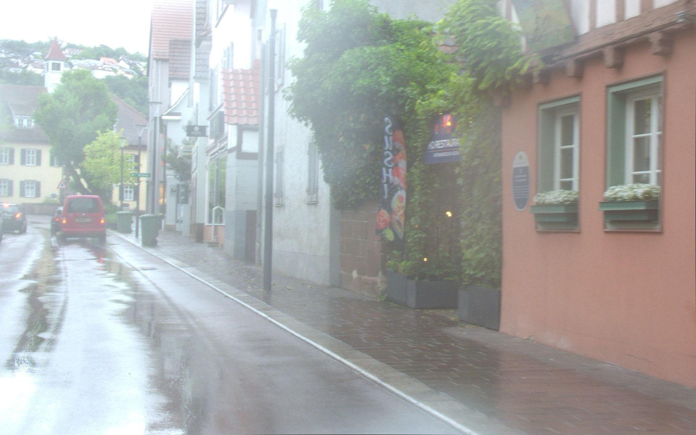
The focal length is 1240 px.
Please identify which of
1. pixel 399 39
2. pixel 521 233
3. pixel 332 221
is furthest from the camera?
pixel 332 221

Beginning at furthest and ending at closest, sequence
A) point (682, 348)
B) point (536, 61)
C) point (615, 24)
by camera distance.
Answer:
point (536, 61)
point (615, 24)
point (682, 348)

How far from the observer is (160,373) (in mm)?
10752

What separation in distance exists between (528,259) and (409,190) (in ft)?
14.8

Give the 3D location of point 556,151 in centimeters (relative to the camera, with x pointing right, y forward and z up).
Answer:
(218, 1283, 63)

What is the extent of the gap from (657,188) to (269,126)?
22.5 m

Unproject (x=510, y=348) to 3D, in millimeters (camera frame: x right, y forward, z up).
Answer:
(1684, 12674, -1368)

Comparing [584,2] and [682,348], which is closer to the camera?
[682,348]

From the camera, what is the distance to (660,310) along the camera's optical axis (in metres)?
10.4

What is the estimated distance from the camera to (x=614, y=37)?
437 inches

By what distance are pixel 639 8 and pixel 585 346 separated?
3264mm

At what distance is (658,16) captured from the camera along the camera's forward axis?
10319 millimetres

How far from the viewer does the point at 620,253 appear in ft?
36.8

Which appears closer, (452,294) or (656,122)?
(656,122)

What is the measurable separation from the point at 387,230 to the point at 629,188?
6.90m

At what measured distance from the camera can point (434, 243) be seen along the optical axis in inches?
668

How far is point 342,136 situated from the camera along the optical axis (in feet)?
63.3

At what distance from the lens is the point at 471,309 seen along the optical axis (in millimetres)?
14837

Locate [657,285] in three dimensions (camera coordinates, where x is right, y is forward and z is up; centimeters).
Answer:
(264, 1052, -61)

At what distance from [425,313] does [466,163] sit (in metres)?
2.28

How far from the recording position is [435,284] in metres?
16.9

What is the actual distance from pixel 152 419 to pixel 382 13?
11587 millimetres

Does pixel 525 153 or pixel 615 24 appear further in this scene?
pixel 525 153
